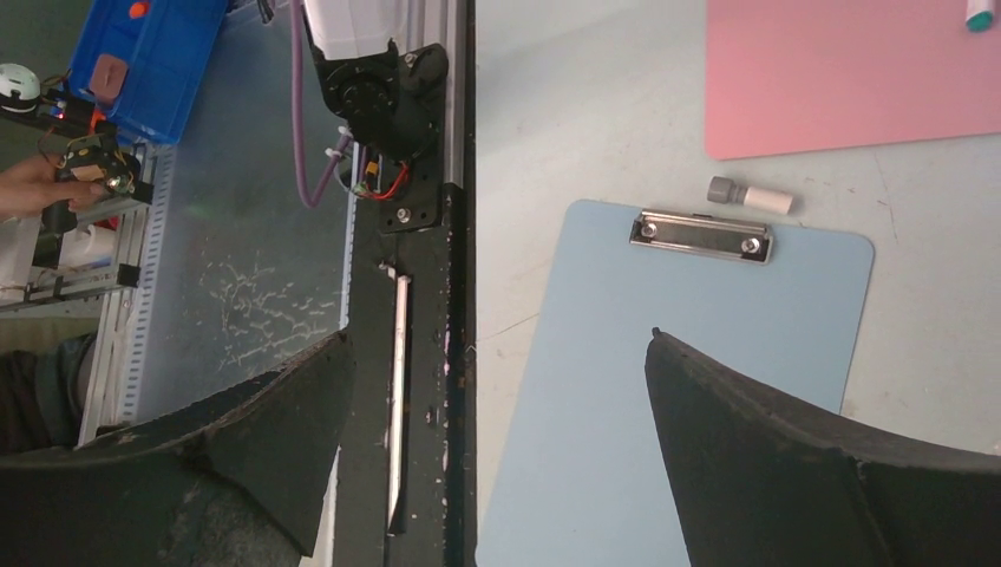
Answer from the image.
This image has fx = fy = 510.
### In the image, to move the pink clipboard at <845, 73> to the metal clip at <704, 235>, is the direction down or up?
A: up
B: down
B: down

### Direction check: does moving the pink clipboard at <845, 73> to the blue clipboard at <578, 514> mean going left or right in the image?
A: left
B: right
A: left

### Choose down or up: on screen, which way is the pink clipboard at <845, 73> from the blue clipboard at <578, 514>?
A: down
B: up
B: up

